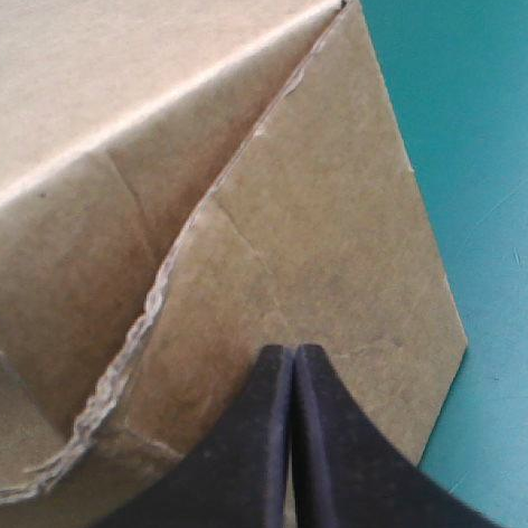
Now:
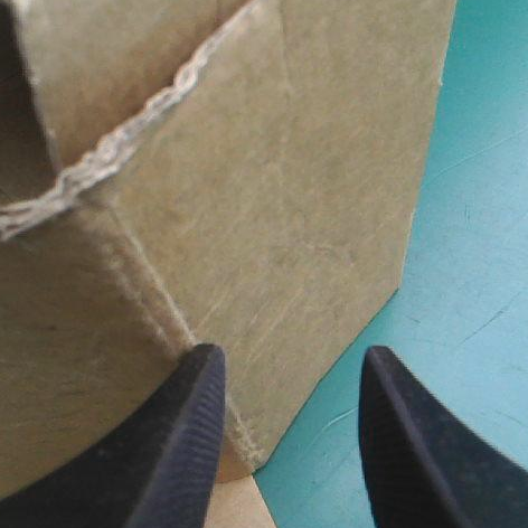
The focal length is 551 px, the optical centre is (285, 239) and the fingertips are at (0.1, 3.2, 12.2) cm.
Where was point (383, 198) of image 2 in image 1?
[403, 282]
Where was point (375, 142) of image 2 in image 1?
[368, 245]
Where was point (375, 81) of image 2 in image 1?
[340, 203]
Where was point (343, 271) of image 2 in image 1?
[393, 359]
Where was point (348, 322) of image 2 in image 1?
[424, 400]
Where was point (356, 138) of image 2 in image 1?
[346, 251]
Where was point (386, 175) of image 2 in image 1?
[396, 263]
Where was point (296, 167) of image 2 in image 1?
[296, 303]
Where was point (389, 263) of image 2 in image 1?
[443, 330]
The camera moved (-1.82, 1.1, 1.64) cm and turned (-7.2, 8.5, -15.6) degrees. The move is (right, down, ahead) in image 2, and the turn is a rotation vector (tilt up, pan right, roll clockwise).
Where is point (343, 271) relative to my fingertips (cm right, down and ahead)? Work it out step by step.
Same point in image 1: (393, 359)
Lens distortion: small
With the camera's turn undone = (393, 359) rotated by (7.2, -8.5, 15.6) degrees = (284, 300)
Disparity in x = 284 - 343 = -59 px
Pixels from centre = 284 - 285 = -1 px
Depth = (focal length * move right - pixels from centre * move ahead) / disparity = (551 * (-1.82) - (-1) * 1.64) / (-59) = (-1002.82 - (-1.64)) / (-59) = -1001.18 / (-59) = 17.0 cm
Right of the camera = (x - centre x) * depth / focal length = (343 - 285) * 17.0 / 551 = 1.8 cm
Down from the camera = (y - centre y) * depth / focal length = (271 - 239) * 17.0 / 551 = 1.0 cm
From the fingertips = (right, down, depth) - fingertips = (1.8, 1.0, 17.0) - (0.1, 3.2, 12.2) = (1.7, -2.2, 4.8) cm
Between the fingers? no
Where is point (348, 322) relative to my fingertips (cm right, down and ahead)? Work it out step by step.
Same point in image 1: (424, 400)
Lens distortion: small
With the camera's turn undone = (424, 400) rotated by (7.2, -8.5, 15.6) degrees = (301, 344)
Disparity in x = 301 - 348 = -47 px
Pixels from centre = 301 - 285 = 16 px
Depth = (focal length * move right - pixels from centre * move ahead) / disparity = (551 * (-1.82) - 16 * 1.64) / (-47) = (-1002.82 - 26.24) / (-47) = -1029.06 / (-47) = 21.9 cm
Right of the camera = (x - centre x) * depth / focal length = (348 - 285) * 21.9 / 551 = 2.5 cm
Down from the camera = (y - centre y) * depth / focal length = (322 - 239) * 21.9 / 551 = 3.3 cm
From the fingertips = (right, down, depth) - fingertips = (2.5, 3.3, 21.9) - (0.1, 3.2, 12.2) = (2.4, 0.1, 9.7) cm
Between the fingers? no
